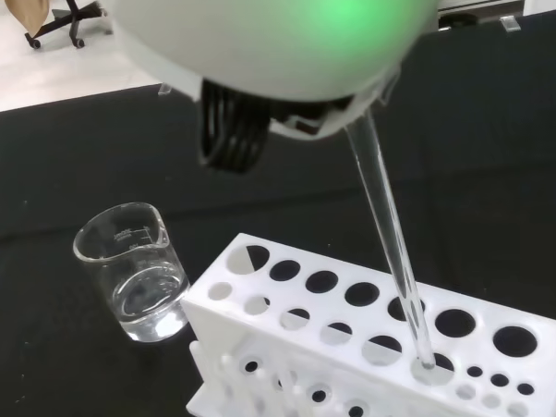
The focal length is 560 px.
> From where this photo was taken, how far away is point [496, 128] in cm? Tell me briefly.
60 cm.
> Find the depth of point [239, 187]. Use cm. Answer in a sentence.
Its depth is about 62 cm.
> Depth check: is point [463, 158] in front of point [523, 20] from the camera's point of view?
yes
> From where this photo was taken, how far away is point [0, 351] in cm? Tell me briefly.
Estimated at 50 cm.
